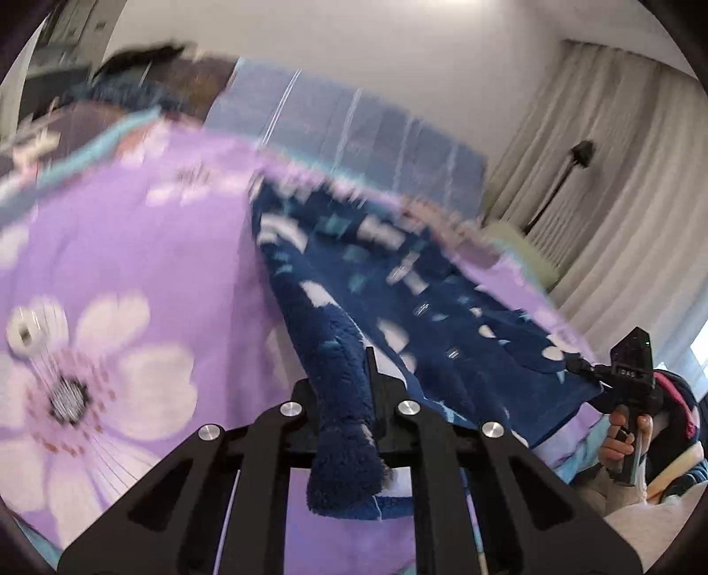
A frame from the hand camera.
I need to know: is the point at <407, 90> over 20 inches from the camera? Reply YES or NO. YES
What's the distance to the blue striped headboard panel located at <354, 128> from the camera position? From the viewpoint of this photo, the blue striped headboard panel located at <354, 128> is 106.6 centimeters away.
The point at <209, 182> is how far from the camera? The distance from the camera to the point at <209, 182> is 45.6 centimeters.
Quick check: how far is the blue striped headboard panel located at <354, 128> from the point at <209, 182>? A straight line from the blue striped headboard panel located at <354, 128> to the point at <209, 182> would be 84.1 centimeters long.
